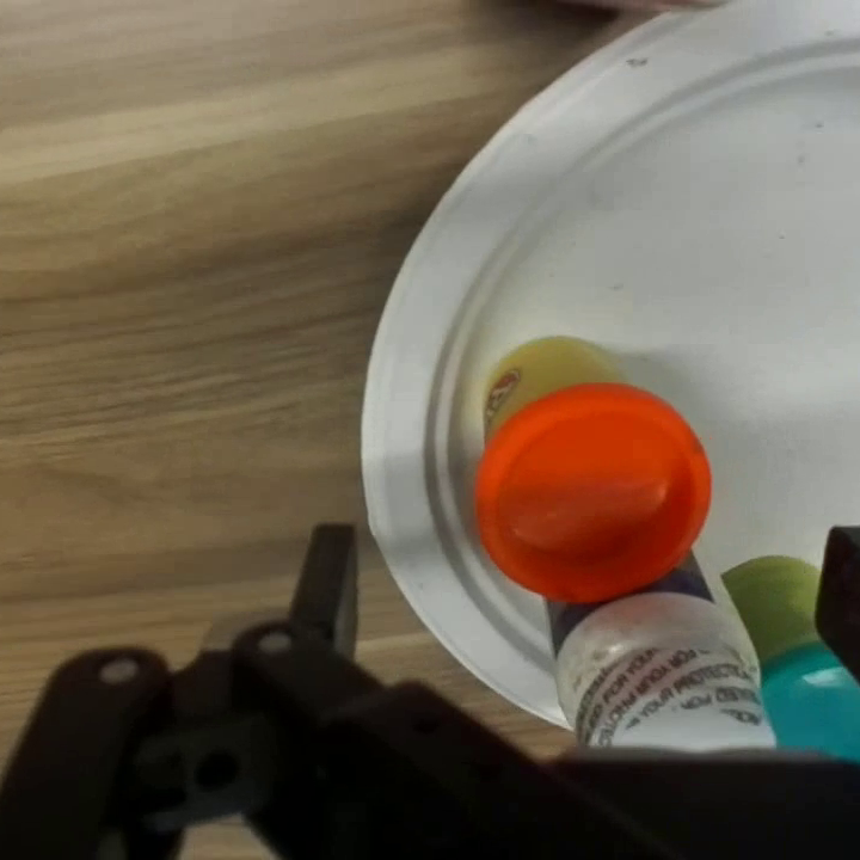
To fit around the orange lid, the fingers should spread 49mm.
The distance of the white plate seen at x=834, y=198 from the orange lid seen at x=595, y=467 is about 93mm.
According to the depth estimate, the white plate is 209mm from the camera.
